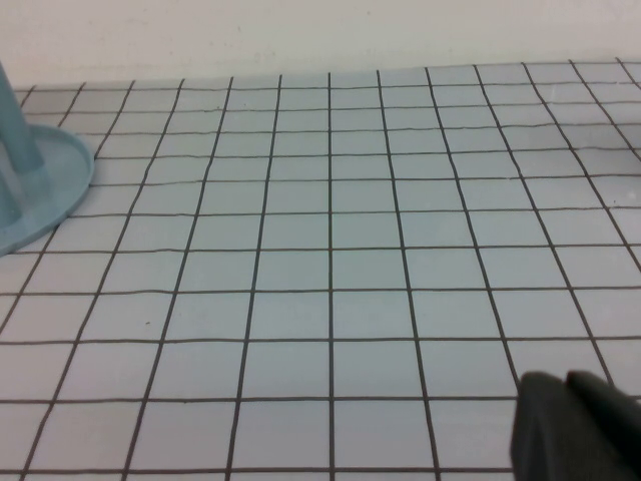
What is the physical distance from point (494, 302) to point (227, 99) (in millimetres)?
295

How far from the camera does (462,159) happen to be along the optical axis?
0.451 meters

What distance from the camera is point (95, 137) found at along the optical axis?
478 mm

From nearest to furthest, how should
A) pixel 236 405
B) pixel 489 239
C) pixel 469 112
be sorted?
pixel 236 405 < pixel 489 239 < pixel 469 112

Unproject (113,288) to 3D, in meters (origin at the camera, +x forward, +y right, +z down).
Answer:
(0.356, -0.116, 0.023)

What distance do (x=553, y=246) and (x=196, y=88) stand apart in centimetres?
32.9

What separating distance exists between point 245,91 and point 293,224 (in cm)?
18.7

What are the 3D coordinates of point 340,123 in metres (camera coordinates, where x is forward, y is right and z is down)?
(0.491, 0.023, -0.101)

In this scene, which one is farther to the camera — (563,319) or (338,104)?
(338,104)

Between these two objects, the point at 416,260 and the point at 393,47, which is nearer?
the point at 416,260

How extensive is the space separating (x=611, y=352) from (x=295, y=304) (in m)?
0.169

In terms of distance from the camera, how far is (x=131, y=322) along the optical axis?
33.6cm

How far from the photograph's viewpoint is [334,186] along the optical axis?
0.428 m

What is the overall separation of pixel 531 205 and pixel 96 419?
29.8 centimetres

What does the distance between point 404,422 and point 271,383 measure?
0.222 ft

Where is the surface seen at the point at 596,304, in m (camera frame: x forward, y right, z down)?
(0.343, 0.160, 0.031)

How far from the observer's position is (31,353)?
321mm

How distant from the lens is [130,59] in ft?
1.757

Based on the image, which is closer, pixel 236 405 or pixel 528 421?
pixel 528 421

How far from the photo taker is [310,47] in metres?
0.538

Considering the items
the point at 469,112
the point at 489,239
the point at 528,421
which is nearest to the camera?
the point at 528,421

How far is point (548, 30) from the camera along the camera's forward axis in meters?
0.545

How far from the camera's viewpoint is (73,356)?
319 mm
